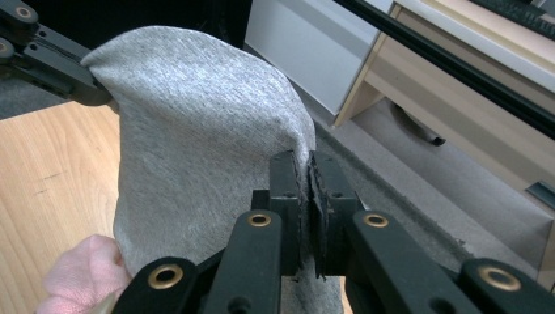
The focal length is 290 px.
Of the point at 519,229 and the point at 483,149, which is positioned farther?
the point at 519,229

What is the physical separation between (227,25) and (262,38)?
0.943 ft

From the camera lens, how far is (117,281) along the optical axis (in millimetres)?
191

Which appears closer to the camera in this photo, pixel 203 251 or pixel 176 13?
pixel 203 251

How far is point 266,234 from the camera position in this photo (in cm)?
6.3

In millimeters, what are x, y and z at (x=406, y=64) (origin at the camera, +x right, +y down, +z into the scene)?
(539, -383, 1178)

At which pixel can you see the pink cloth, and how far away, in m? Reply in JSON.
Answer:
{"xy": [81, 271], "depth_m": 0.190}

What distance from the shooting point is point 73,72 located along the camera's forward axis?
0.458 ft

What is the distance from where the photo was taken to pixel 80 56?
5.73 inches

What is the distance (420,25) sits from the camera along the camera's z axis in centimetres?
104.8

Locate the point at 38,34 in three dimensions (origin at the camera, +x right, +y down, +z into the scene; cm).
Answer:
(-11.5, -5.9, 13.7)

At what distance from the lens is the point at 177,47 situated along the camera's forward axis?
0.12m

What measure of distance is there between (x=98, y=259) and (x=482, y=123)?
126.4 cm

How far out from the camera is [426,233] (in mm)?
1250

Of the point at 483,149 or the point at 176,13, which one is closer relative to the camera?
the point at 483,149

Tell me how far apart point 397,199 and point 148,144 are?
1.36 m

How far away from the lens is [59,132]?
1.550 ft

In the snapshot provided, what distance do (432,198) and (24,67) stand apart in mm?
1559
